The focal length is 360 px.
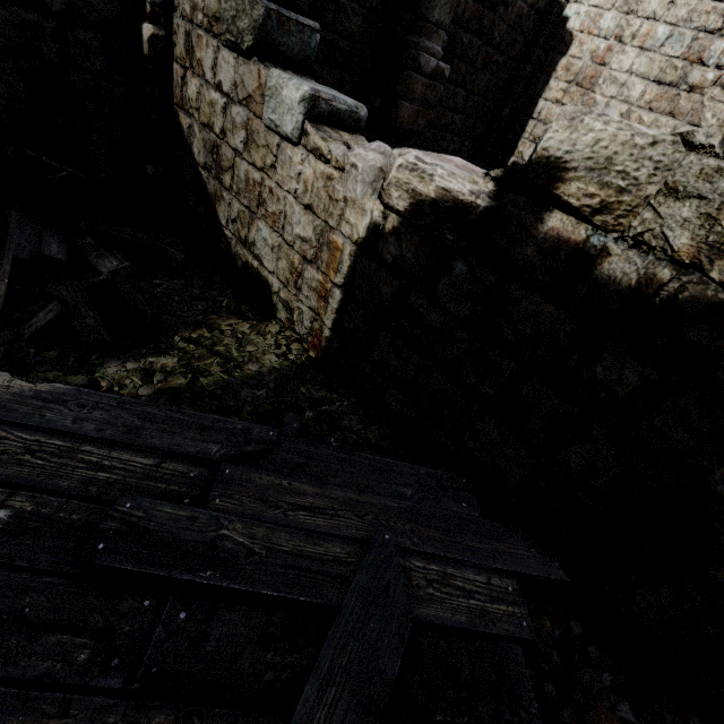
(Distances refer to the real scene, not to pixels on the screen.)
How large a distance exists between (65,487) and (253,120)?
3.85m

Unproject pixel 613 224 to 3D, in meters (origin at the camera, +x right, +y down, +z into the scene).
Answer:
(1.38, -0.75, 1.98)

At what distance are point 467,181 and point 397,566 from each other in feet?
8.32

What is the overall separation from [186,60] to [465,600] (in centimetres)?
645

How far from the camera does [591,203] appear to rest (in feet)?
6.63

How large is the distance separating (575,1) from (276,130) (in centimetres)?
1038

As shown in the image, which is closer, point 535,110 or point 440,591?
point 440,591

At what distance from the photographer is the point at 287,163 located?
12.1ft

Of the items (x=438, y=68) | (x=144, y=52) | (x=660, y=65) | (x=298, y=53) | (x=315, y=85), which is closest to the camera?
(x=315, y=85)

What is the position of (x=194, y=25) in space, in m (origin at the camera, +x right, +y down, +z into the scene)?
(-1.99, -3.99, 4.30)

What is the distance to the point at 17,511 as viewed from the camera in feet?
6.28

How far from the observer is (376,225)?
10.2ft

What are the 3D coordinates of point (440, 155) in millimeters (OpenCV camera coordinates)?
(649, -1703, 2986)

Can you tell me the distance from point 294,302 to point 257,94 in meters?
2.17

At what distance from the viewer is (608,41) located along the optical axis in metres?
8.64

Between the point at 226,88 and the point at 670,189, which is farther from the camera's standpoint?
the point at 226,88

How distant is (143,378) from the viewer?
125 inches

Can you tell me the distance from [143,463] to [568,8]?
43.7 ft

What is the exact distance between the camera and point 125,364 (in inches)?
128

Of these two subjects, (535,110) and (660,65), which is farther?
(535,110)

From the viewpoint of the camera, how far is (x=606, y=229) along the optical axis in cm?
201

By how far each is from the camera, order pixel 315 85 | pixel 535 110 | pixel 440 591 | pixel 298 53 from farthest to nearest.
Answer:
pixel 535 110, pixel 298 53, pixel 315 85, pixel 440 591

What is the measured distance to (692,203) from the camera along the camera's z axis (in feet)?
5.85
